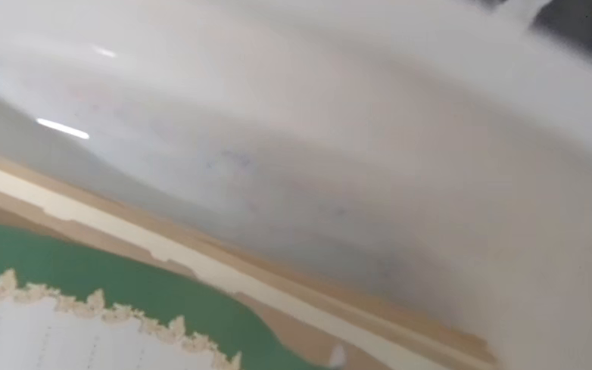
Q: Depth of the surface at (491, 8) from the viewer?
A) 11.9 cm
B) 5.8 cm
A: A) 11.9 cm
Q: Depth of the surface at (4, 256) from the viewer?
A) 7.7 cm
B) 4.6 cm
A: A) 7.7 cm
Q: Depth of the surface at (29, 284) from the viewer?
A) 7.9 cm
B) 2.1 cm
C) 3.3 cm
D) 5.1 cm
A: A) 7.9 cm
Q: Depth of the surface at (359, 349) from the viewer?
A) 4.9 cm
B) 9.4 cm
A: B) 9.4 cm
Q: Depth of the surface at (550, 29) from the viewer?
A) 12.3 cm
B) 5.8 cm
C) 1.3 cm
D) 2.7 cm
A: A) 12.3 cm
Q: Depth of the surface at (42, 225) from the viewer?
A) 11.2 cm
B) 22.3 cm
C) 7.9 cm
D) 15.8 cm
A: C) 7.9 cm
